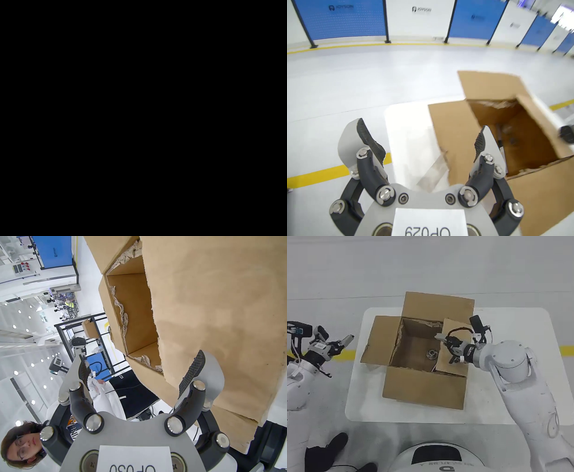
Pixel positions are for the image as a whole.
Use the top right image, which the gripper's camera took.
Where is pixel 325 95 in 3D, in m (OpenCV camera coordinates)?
(-1.297, -0.277, 1.268)

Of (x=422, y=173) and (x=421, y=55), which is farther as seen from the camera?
(x=421, y=55)

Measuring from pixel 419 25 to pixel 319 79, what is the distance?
217.5cm

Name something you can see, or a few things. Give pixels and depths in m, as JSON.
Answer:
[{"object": "box", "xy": [449, 126], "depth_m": 0.283}]

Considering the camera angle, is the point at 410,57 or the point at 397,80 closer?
the point at 397,80

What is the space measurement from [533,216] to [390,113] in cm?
50.7

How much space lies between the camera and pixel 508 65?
259.0cm

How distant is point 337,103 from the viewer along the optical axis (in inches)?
48.69

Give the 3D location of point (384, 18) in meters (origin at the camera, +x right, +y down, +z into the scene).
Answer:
(-0.880, -1.933, 2.070)

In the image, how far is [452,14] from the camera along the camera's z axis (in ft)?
7.900

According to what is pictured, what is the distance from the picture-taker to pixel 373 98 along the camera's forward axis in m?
1.368

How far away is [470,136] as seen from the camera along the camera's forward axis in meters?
0.270

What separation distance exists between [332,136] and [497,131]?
4.441 ft

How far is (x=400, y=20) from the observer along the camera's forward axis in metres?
2.184

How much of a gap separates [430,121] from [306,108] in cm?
154.2

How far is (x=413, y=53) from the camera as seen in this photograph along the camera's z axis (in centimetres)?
222.7

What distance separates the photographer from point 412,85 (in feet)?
5.348

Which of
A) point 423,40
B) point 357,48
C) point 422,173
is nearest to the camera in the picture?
point 422,173
